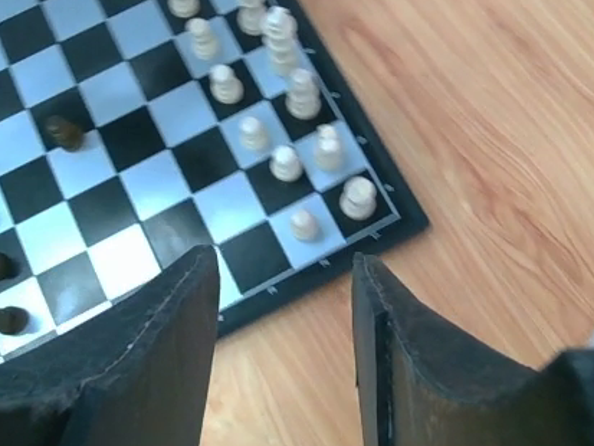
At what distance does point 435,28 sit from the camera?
381 mm

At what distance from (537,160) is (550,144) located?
0.01m

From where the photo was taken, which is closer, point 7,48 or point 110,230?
point 110,230

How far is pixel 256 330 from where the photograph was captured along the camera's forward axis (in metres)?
0.35

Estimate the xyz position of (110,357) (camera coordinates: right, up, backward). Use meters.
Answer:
(-0.025, -0.018, -0.084)

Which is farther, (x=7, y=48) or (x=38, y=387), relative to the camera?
(x=7, y=48)

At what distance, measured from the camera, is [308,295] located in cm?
34.9

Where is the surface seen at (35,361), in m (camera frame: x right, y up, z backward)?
(-0.035, -0.018, -0.084)

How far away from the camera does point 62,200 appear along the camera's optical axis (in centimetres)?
35.0

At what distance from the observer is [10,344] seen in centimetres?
33.6

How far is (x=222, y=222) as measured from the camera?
1.127 feet

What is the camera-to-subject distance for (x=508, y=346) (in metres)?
0.34

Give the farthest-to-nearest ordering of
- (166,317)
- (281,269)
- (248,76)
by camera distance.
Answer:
(248,76) → (281,269) → (166,317)

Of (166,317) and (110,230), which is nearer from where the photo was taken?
(166,317)

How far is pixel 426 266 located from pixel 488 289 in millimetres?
36

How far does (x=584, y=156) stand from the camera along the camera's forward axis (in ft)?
1.18

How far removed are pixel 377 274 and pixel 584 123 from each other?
0.30m

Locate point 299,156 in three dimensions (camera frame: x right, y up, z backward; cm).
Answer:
(0.2, 3.8, -34.9)

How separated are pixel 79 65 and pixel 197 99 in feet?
0.25

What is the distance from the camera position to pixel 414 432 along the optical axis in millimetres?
66

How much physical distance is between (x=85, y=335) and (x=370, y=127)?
0.28m

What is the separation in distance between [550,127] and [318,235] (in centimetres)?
15.5

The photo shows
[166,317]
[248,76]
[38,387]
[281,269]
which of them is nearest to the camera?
[38,387]
